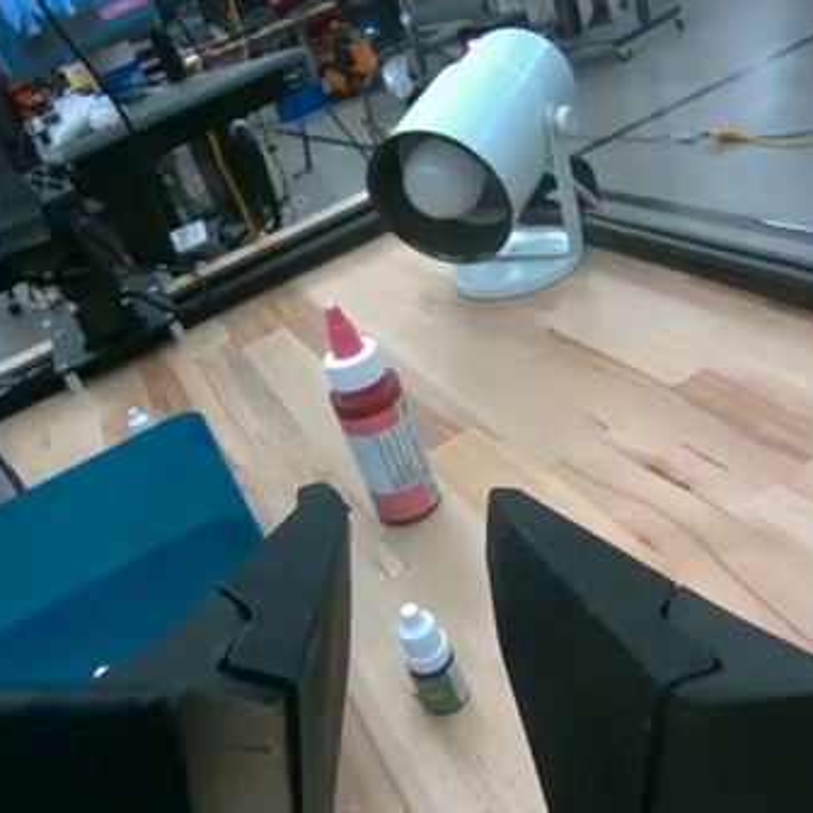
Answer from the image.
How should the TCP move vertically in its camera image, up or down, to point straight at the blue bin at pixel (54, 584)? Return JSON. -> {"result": "down"}
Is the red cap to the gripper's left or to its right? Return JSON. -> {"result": "left"}
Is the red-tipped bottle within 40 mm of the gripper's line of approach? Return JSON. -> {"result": false}
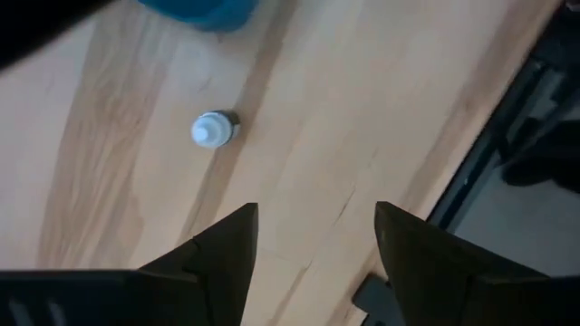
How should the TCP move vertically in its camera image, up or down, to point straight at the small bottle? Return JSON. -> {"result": "up"}
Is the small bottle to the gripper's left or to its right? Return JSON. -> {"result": "left"}
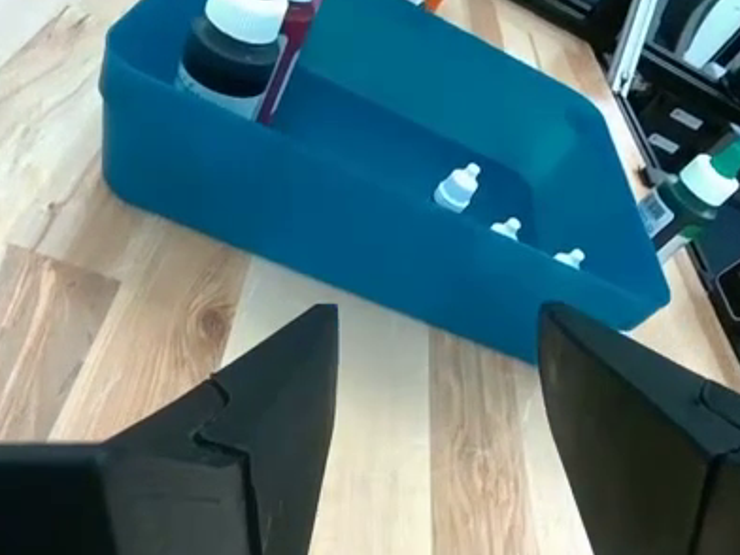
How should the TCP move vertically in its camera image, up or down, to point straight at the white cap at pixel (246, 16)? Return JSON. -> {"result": "up"}
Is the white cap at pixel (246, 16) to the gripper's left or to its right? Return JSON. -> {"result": "left"}
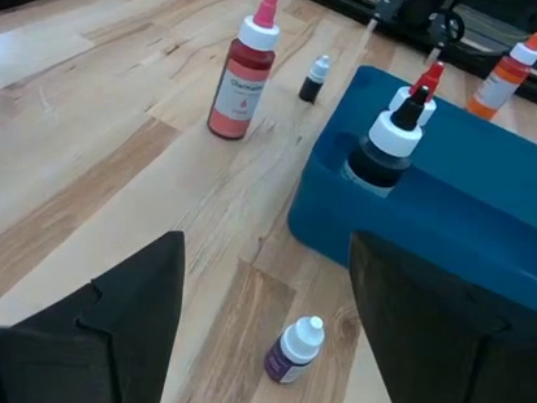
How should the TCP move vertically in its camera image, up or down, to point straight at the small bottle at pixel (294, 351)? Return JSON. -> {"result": "down"}
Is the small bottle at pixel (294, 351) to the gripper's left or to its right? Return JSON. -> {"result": "right"}
